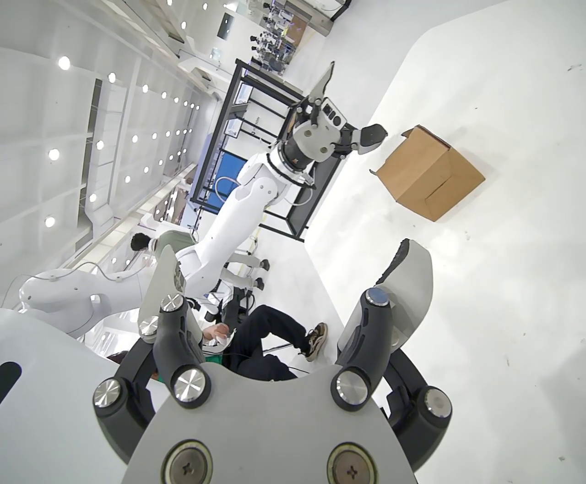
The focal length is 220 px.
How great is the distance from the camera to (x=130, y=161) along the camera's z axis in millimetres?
4840

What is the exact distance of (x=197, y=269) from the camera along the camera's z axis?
1.583 ft

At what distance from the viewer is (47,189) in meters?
3.204

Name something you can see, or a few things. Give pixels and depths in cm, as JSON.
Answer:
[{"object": "carton", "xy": [430, 174], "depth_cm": 26.8}]

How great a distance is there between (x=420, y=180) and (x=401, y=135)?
0.732ft

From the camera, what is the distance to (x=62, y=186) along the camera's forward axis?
344.4 centimetres

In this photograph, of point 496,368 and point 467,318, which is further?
point 467,318

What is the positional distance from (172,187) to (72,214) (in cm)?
226.0

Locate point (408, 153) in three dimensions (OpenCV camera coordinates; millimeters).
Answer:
(178, -120, 299)

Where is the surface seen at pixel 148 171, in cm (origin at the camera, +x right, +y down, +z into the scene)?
(-333.9, -172.4, 552.0)

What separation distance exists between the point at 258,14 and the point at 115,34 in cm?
276.1

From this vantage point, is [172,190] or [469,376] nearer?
[469,376]

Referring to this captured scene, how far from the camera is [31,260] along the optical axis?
327.6cm

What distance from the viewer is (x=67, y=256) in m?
3.959

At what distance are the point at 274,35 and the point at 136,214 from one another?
16.071 feet

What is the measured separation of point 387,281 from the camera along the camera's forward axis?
8.4 centimetres

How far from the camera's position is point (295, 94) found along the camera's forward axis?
3.760 feet

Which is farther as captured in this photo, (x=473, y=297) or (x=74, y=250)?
(x=74, y=250)
